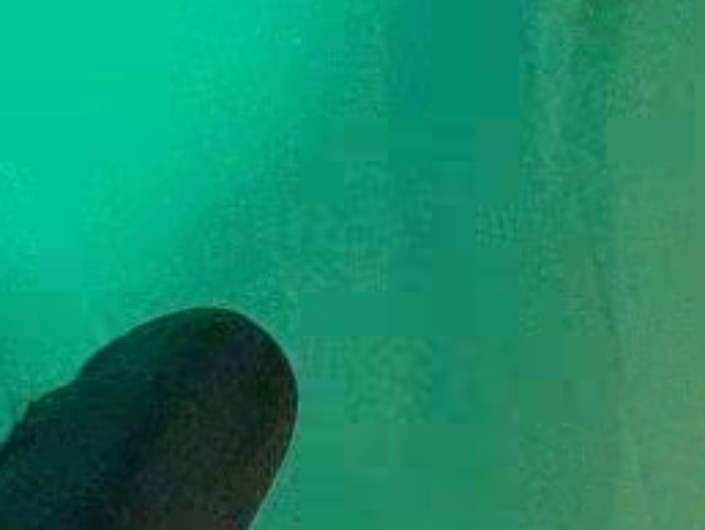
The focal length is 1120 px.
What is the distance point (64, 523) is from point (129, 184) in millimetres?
144

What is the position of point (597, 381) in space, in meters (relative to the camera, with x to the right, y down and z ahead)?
(0.066, 0.032, 0.297)

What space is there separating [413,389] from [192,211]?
74mm

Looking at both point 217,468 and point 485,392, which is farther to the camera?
point 485,392

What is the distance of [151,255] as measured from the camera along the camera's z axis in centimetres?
21.4

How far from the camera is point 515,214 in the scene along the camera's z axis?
0.858 feet

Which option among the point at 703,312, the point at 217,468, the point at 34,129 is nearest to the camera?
the point at 217,468

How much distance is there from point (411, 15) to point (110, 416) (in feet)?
0.543

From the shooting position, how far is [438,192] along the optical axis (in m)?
0.248

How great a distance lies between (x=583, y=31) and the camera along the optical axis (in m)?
0.255

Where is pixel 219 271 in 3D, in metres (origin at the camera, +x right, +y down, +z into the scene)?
(-0.025, 0.001, 0.223)

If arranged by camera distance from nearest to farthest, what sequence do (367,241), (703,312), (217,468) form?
(217,468) → (367,241) → (703,312)

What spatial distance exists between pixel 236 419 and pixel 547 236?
0.624 feet

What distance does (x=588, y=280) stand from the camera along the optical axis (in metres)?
0.281

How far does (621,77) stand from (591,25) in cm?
1.8

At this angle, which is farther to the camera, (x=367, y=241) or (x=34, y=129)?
(x=367, y=241)

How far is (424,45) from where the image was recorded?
0.234 meters

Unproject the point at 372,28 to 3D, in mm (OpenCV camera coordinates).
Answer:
(5, -47, 226)

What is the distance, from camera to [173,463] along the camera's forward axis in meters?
0.078

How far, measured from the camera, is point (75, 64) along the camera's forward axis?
195 mm

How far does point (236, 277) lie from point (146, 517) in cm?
15.4

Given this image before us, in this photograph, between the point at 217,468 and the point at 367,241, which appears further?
the point at 367,241

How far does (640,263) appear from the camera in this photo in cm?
29.1
